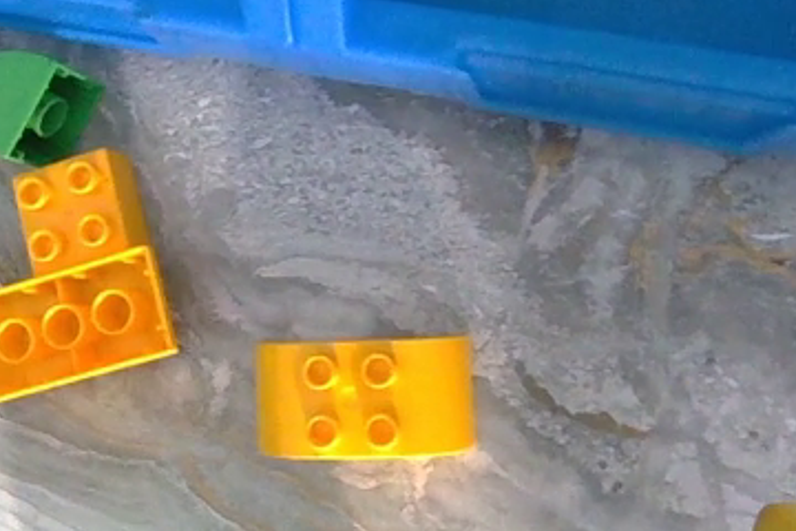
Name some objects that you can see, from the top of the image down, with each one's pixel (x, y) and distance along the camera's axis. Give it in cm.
yellow toy block: [82, 209], 25.3 cm
yellow toy block: [401, 397], 23.1 cm

